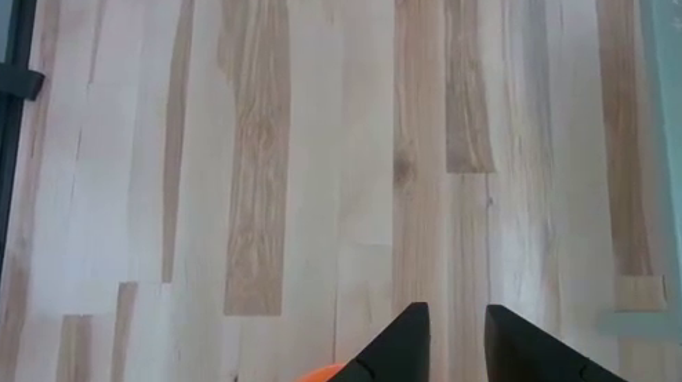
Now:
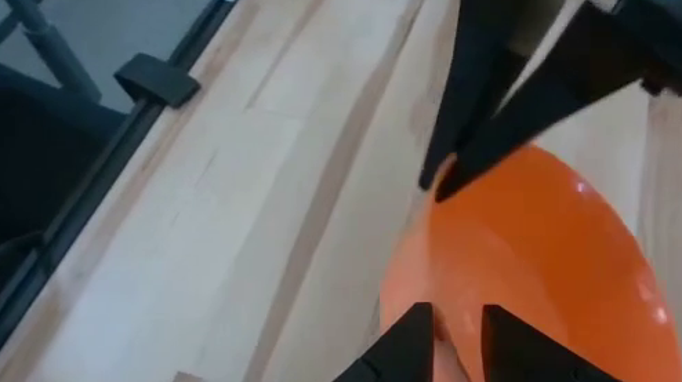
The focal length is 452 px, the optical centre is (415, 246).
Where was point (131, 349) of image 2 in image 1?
[83, 279]
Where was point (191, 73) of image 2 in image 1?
[30, 66]
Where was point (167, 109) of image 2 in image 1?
[27, 102]
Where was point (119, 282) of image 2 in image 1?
[54, 240]
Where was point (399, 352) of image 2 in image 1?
on the gripper
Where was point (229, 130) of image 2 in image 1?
[84, 106]
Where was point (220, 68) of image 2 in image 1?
[52, 54]
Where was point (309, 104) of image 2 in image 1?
[137, 67]
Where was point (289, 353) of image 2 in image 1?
[184, 250]
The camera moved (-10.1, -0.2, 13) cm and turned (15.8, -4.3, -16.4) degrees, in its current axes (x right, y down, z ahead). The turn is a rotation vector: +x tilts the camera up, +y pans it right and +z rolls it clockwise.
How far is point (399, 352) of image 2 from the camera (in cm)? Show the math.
Match in image 1: it moves with the camera, so can't triangulate
Estimated depth ~ 7.8 cm
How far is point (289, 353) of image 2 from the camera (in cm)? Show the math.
Match in image 1: (184, 250)
Lens distortion: small
Corrected for the turn = (184, 250) rotated by (-15.8, 4.3, 16.4) degrees = (211, 313)
Parallax in x = 211 - 289 = -78 px
Pixels from centre = 211 - 415 = -204 px
Depth = (focal length * move right - pixels from centre * move ahead) / parallax = (452 * (-10.1) - (-204) * 13) / (-78) = (-4565.2 - (-2652)) / (-78) = -1913.2 / (-78) = 24.5 cm
